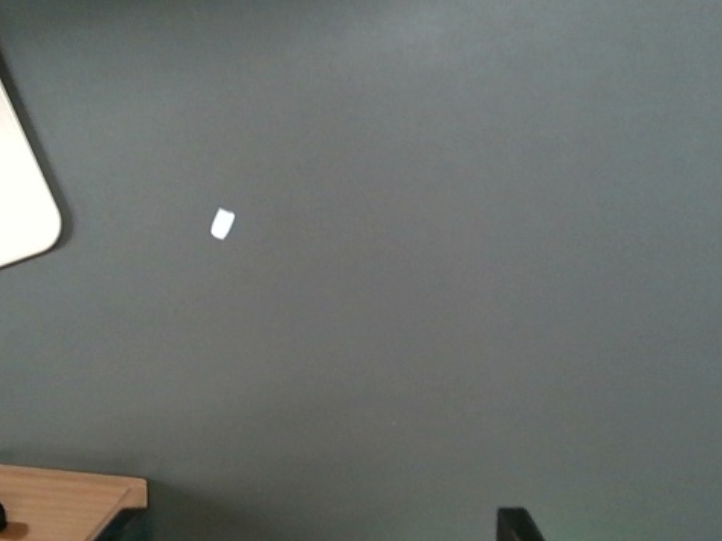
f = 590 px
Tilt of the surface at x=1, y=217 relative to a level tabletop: 0°
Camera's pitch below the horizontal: 83°
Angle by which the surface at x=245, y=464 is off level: 0°
